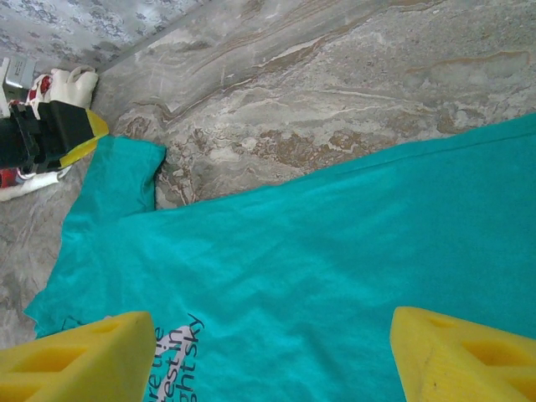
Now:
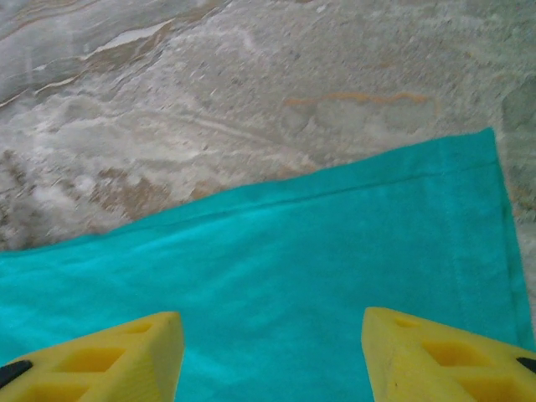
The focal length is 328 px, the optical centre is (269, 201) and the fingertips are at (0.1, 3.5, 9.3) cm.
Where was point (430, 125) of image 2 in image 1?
[523, 70]
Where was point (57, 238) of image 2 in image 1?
[221, 182]
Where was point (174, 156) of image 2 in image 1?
[319, 116]
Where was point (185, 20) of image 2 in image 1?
[336, 33]
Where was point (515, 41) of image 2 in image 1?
out of view
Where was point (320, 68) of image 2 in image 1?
[434, 46]
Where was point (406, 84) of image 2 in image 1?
[503, 46]
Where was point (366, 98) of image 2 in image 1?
[470, 59]
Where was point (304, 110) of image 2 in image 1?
[421, 74]
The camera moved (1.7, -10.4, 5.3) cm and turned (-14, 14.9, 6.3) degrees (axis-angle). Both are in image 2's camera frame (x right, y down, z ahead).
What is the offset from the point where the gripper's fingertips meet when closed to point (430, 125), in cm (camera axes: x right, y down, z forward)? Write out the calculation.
Match in image 1: (523, 70)
Lens distortion: small
With the camera's turn undone = (523, 70) rotated by (14, -14.9, -6.3) degrees = (412, -29)
Disparity in y = -29 - 125 = -154 px
Pixels from centre = -29 - 201 = -230 px
Depth = (focal length * move down - pixels from centre * move ahead) / disparity = (328 * (-10.4) - (-230) * 5.3) / (-154) = (-3411.2 - (-1219)) / (-154) = -2192.2 / (-154) = 14.2 cm
Right of the camera = (x - centre x) * depth / focal length = (430 - 269) * 14.2 / 328 = 7.0 cm
Down from the camera = (y - centre y) * depth / focal length = (125 - 201) * 14.2 / 328 = -3.3 cm
From the fingertips = (right, down, depth) - fingertips = (7.0, -3.3, 14.2) - (0.1, 3.5, 9.3) = (6.9, -6.8, 4.9) cm
Between the fingers? no
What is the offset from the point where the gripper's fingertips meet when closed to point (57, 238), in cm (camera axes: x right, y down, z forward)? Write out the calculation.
Match in image 1: (221, 182)
Lens distortion: small
With the camera's turn undone = (221, 182) rotated by (14, -14.9, -6.3) degrees = (117, 105)
Disparity in y = 105 - 238 = -133 px
Pixels from centre = 105 - 201 = -96 px
Depth = (focal length * move down - pixels from centre * move ahead) / disparity = (328 * (-10.4) - (-96) * 5.3) / (-133) = (-3411.2 - (-508.8)) / (-133) = -2902.4 / (-133) = 21.8 cm
Right of the camera = (x - centre x) * depth / focal length = (57 - 269) * 21.8 / 328 = -14.1 cm
Down from the camera = (y - centre y) * depth / focal length = (238 - 201) * 21.8 / 328 = 2.5 cm
From the fingertips = (right, down, depth) - fingertips = (-14.1, 2.5, 21.8) - (0.1, 3.5, 9.3) = (-14.2, -1.0, 12.5) cm
Between the fingers? no
